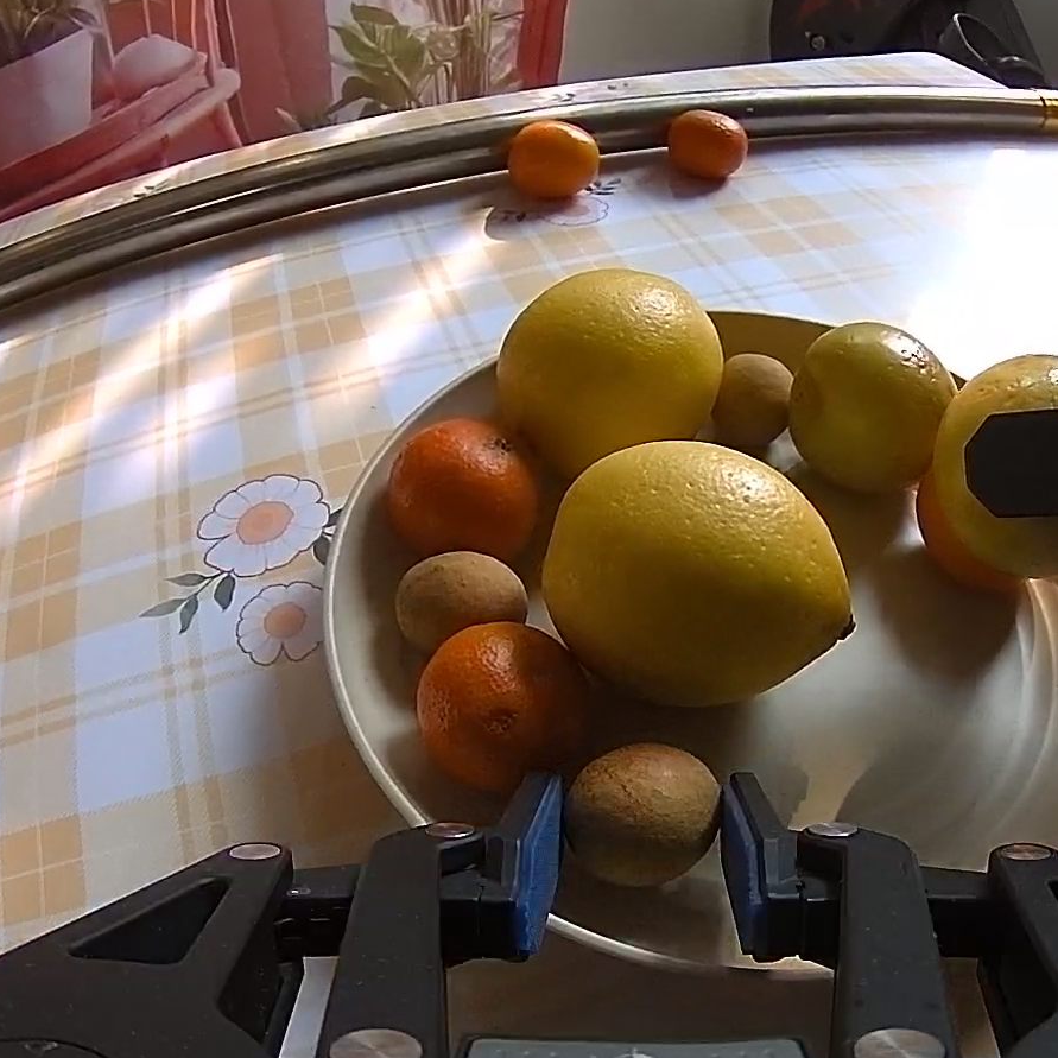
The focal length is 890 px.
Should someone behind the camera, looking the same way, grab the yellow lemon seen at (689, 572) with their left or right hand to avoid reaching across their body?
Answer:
Right.
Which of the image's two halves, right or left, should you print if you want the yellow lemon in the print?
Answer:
Right.
